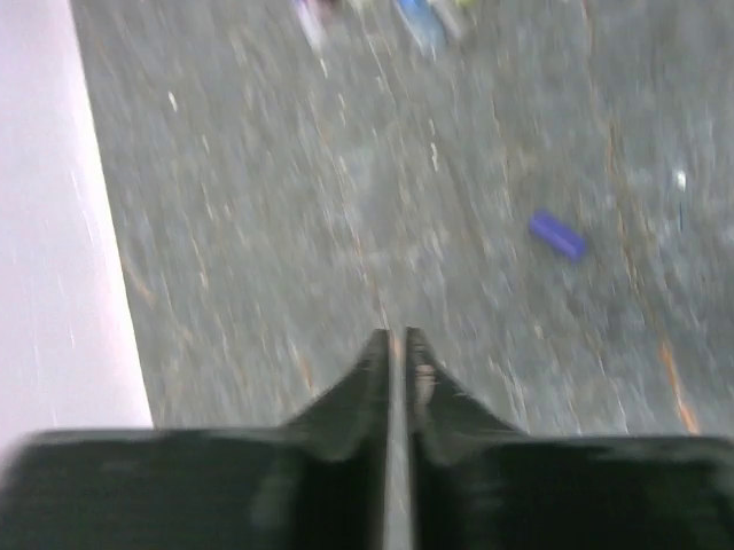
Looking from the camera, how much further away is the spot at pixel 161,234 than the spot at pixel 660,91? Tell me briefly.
About 0.282 metres.
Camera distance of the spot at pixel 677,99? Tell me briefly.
About 0.211 metres.
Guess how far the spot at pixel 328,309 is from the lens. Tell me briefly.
0.374 metres, roughly.
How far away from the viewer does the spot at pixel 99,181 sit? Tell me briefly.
Around 0.552 metres.
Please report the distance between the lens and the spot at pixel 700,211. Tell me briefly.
Around 0.214 metres.
